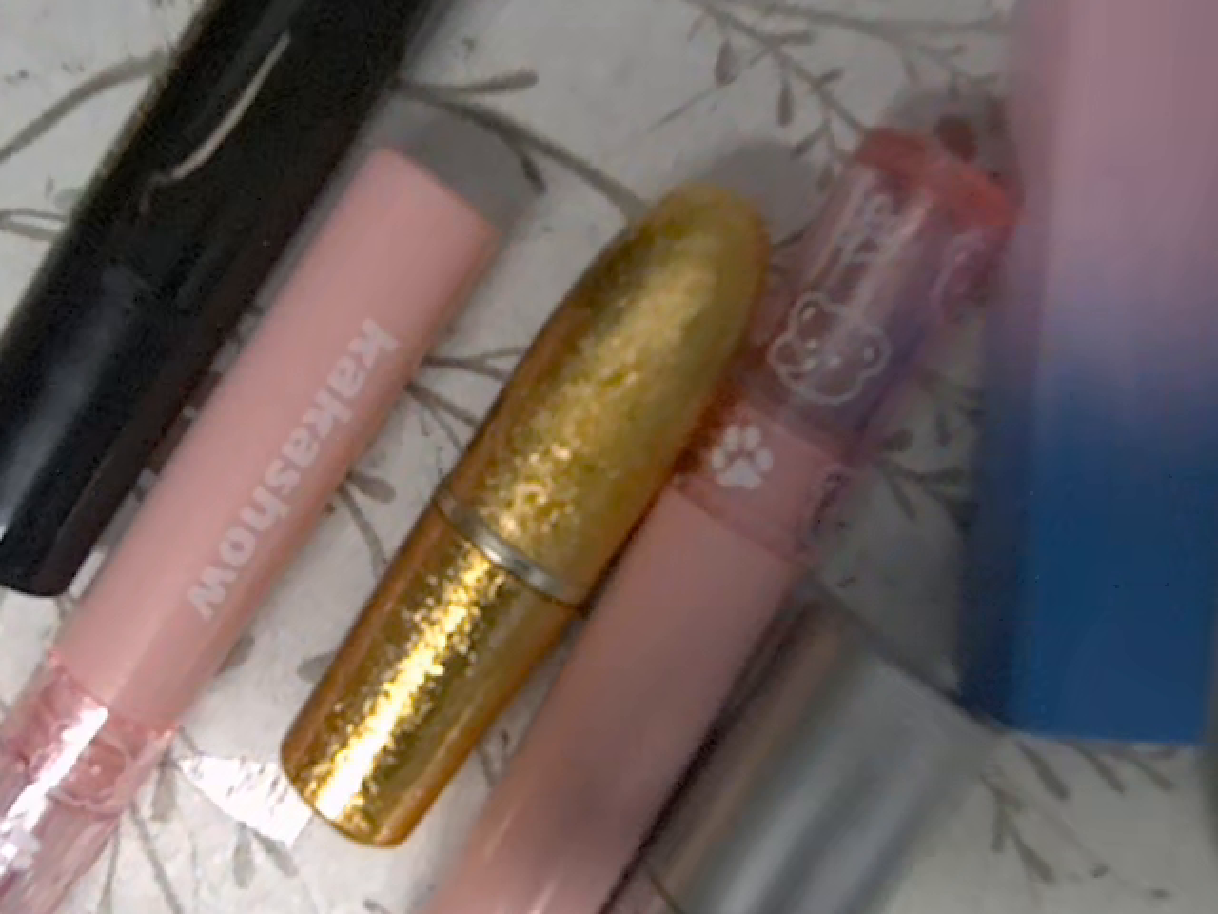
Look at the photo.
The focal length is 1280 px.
**Question:** To pick up the gold glitter lipstick @ (568, 461), how wide is it across in centimetres? Answer in JSON.
**Answer:** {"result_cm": 1.9}

**Question:** Check the length of the gold glitter lipstick @ (568, 461). Report lengths in centimetres. Answer in JSON.
**Answer:** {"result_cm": 7.6}

